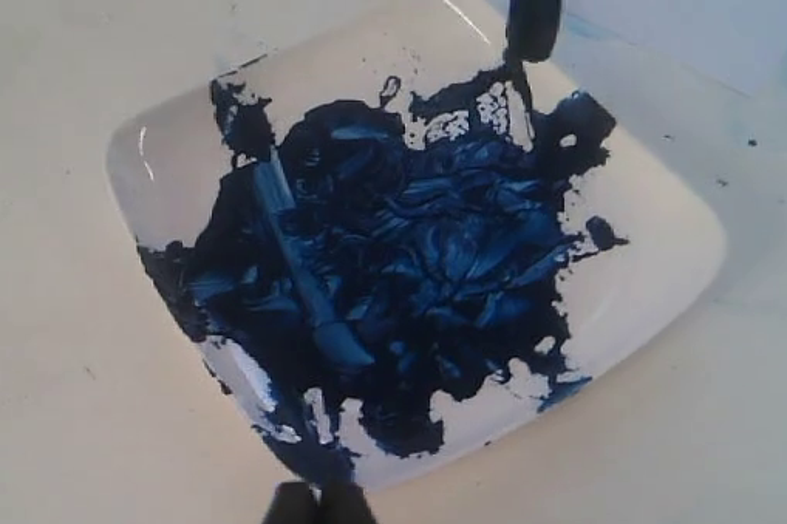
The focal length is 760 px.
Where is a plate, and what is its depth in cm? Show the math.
Position in the image: (404, 235)
Edges: (196, 344), (613, 114)
Span in the image = √((613 − 196)² + (344 − 114)²) = 476 px
Physical span ≈ 23.7 cm
Depth = focal length × physical span / span in the image = 760 × 23.7 / 476 = 37.8 cm
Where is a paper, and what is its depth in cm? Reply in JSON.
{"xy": [736, 42], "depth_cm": 43.2}
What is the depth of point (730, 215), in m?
0.377
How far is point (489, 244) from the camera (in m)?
0.367
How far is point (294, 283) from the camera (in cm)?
36.3
